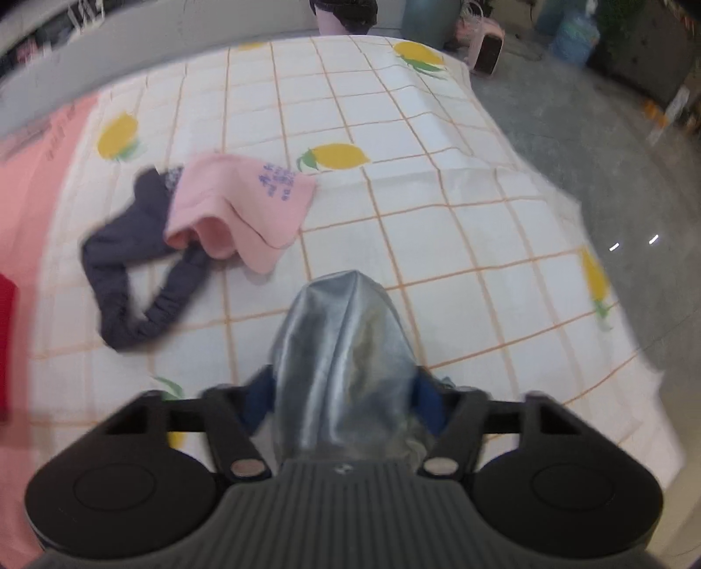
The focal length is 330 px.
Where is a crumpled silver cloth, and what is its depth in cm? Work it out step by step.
Location: (345, 350)
Edges: (272, 371), (415, 362)
Size in pixels = sqrt((415 - 272)**2 + (371 - 362)**2) = 143 px
Actual size ~ 5.4 cm
Distance from the camera = focal length * actual size / size in pixels = 330 * 5.4 / 143 = 12.5 cm
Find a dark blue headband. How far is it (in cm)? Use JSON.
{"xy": [131, 272], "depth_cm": 17.4}
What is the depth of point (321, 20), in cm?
85.6
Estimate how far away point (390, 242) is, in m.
0.189
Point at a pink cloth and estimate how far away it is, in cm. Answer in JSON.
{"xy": [238, 205], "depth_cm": 16.9}
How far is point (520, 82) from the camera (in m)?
1.045
